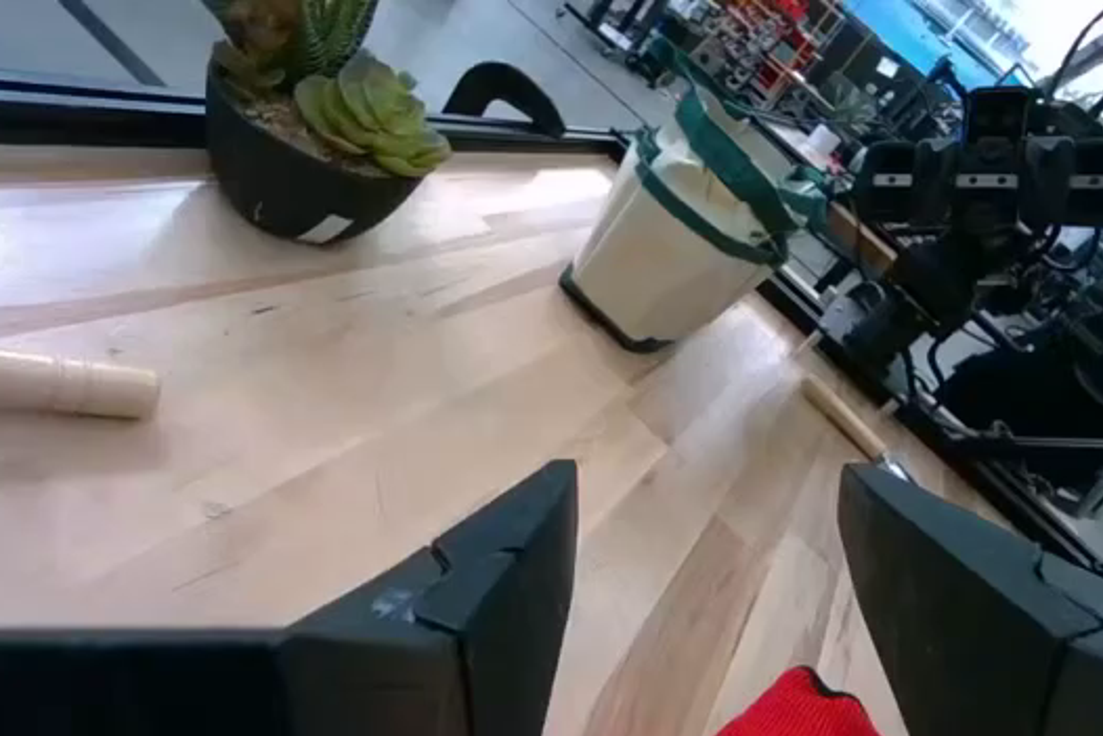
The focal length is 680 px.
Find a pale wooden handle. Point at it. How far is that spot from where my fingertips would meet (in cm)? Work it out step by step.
Where the fingertips would meet: at (709, 501), depth ≈ 11.0 cm
Pale wooden handle: at (19, 380), depth ≈ 19.9 cm
Ahead = object depth − fingertip depth = 19.9 − 11.0 = 8.9 cm
Right of the fingertips ≈ -19.6 cm
Down from the fingertips ≈ -2.0 cm
Total distance = √(ahead² + right² + down²) = √(8.9² + (-19.6)² + (-2.0)²) = 21.6 cm
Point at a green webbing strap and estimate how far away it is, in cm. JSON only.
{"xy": [760, 254], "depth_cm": 43.4}
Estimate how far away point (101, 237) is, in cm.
25.8
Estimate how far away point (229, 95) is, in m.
0.29
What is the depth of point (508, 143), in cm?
61.1
